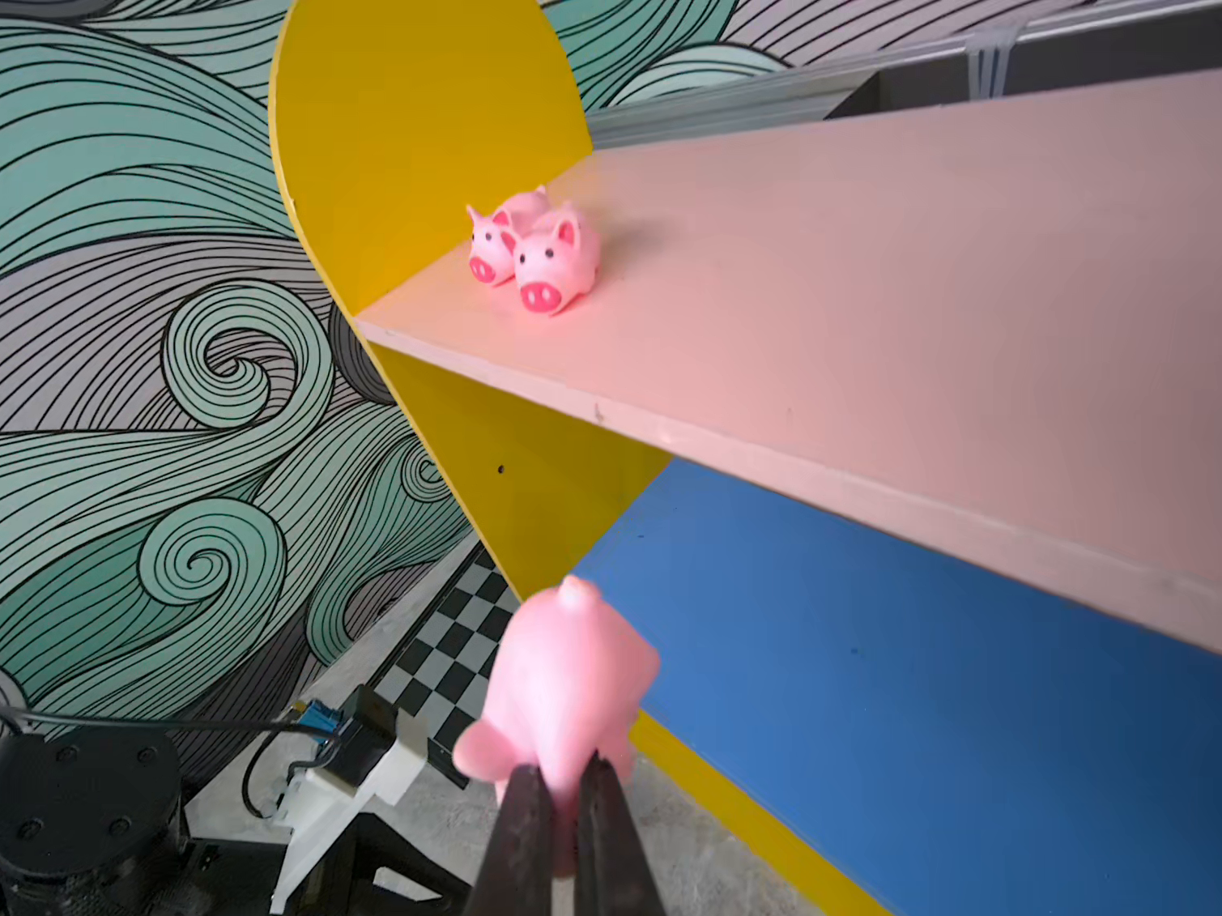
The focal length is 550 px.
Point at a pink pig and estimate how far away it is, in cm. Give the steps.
Pixel: (562, 674)
Edges: (487, 689), (634, 753)
Size in pixels = √((634 - 487)² + (753 - 689)²) = 160 px
Physical size ≈ 2.9 cm
Depth = focal length × physical size / size in pixels = 550 × 2.9 / 160 = 10.0 cm
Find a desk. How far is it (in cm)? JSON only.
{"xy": [712, 884], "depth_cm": 40.6}
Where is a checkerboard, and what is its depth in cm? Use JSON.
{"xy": [453, 658], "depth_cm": 59.1}
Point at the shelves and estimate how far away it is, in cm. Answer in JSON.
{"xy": [546, 487], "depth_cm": 43.1}
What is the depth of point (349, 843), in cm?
29.7
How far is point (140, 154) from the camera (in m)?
0.509
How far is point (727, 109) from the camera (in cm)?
41.6
